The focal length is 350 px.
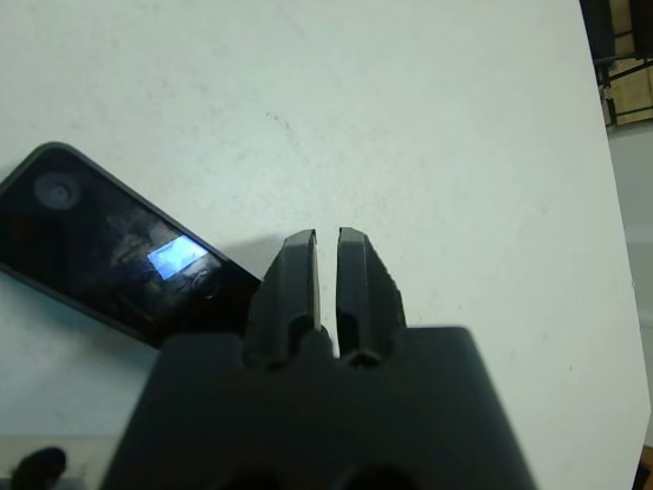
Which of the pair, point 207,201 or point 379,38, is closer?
point 207,201

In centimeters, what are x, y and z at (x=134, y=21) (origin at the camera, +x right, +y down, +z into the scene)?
(-5.2, -6.1, 9.6)

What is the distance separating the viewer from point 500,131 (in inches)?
8.95

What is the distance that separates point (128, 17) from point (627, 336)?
22.37 inches

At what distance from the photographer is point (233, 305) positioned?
10.0 centimetres

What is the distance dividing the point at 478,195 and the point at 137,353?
0.626 ft

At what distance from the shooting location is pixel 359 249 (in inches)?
3.79

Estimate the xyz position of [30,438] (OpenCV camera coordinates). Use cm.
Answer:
(-6.9, 4.5, 7.8)

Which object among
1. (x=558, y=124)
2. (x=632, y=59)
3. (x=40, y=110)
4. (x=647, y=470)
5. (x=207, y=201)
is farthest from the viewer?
(x=632, y=59)

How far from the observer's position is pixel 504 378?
0.736ft

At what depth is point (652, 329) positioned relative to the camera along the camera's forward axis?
2.18 meters

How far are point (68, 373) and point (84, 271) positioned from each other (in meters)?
0.03

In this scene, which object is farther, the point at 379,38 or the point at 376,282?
the point at 379,38

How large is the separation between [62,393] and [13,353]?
14 millimetres

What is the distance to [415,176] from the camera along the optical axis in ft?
0.56

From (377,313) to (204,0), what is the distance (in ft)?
0.35

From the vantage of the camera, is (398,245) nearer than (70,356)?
No

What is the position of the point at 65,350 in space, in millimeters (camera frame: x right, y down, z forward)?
(-63, 26, 84)

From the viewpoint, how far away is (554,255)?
0.918ft

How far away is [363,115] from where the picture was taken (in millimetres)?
151

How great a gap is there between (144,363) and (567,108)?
366mm

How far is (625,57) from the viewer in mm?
1602

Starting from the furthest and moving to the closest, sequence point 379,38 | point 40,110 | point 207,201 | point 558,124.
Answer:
1. point 558,124
2. point 379,38
3. point 207,201
4. point 40,110
